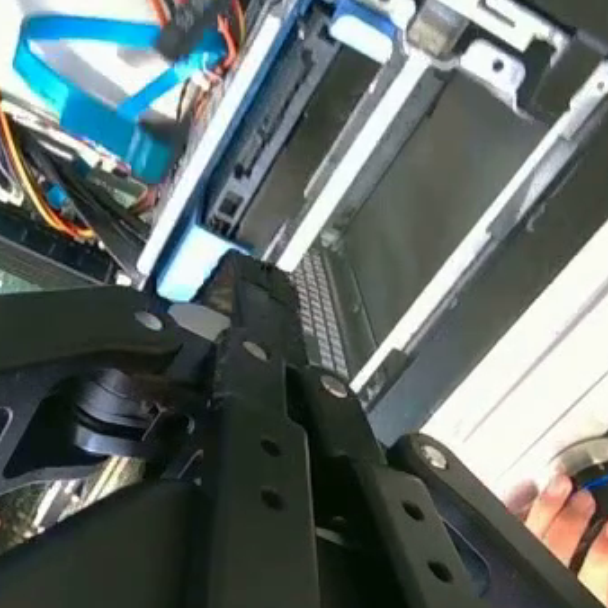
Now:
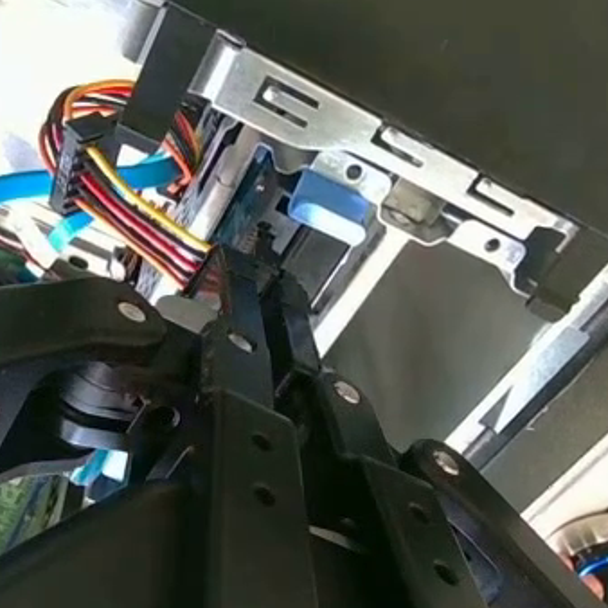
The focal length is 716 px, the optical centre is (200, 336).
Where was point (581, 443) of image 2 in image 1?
[572, 245]
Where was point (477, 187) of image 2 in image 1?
[485, 0]
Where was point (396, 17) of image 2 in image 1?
out of view
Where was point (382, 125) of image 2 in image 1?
out of view
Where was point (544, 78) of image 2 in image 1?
out of view
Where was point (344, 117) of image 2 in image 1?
out of view
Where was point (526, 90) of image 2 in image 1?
out of view
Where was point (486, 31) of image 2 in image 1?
out of view
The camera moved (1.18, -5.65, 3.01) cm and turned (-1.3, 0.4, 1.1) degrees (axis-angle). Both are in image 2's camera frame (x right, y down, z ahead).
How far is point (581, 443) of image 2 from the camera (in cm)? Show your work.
Match in image 1: (572, 245)
Lens distortion: small
Without the rotation = (572, 245) rotated by (1.3, -0.4, -1.1) degrees = (565, 222)
Disparity in y = 222 − 443 = -221 px
Pixels from centre = 222 − 336 = -114 px
Depth = (focal length × move down − pixels from centre × move ahead) / disparity = (716 × (-5.65) − (-114) × 3.01) / (-221) = (-4045.4 − (-343.14)) / (-221) = -3702.26 / (-221) = 16.8 cm
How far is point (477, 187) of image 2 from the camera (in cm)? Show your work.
Match in image 1: (485, 0)
Lens distortion: small
Without the rotation = (485, 0) rotated by (1.3, -0.4, -1.1) degrees = (476, -25)
Disparity in y = -25 − 187 = -212 px
Pixels from centre = -25 − 336 = -361 px
Depth = (focal length × move down − pixels from centre × move ahead) / disparity = (716 × (-5.65) − (-361) × 3.01) / (-212) = (-4045.4 − (-1086.61)) / (-212) = -2958.79 / (-212) = 14.0 cm
